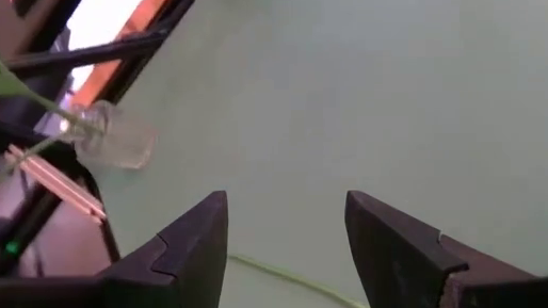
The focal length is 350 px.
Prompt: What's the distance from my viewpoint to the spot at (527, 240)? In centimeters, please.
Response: about 21.8 cm

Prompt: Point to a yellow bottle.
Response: There isn't a yellow bottle in this view.

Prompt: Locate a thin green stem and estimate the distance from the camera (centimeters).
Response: (306, 282), 28.5 cm

